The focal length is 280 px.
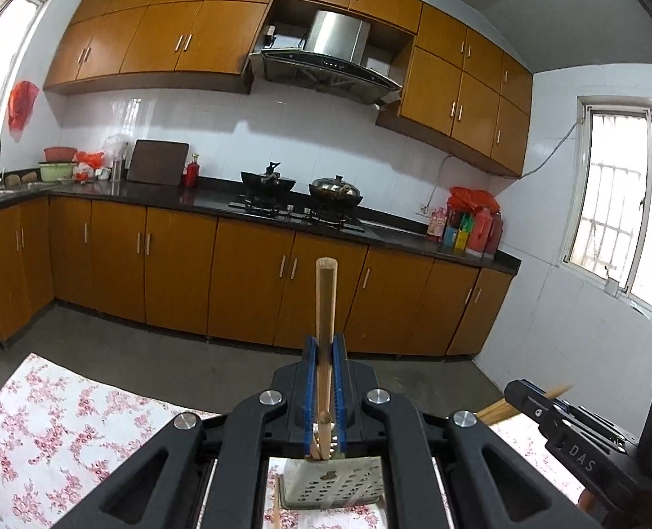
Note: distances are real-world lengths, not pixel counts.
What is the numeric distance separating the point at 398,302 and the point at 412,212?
802 millimetres

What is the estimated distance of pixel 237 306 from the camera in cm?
140.6

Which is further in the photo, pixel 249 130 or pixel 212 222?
pixel 249 130

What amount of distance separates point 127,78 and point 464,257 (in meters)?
2.49

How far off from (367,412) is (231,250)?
132.4 centimetres

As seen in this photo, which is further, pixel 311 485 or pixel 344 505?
pixel 344 505

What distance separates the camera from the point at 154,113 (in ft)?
4.79

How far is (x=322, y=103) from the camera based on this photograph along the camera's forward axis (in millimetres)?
1669

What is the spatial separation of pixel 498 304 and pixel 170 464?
7.071 feet

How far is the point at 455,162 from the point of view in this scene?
1.95 m

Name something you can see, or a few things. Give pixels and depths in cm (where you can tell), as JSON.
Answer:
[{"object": "upright wooden chopstick", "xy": [326, 305], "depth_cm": 10.6}, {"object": "perforated metal holder", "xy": [332, 485], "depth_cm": 22.1}, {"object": "loose chopstick", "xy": [275, 521]}]

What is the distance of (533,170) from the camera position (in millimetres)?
1570

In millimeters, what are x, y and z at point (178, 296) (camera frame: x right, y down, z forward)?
(-786, 164, 1324)

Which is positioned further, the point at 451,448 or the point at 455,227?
the point at 455,227

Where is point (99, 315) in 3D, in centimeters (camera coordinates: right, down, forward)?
(-143.2, 30.8, 129.5)

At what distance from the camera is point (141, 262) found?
1222mm

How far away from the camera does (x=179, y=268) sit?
1.28 m

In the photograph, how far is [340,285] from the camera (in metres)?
1.47
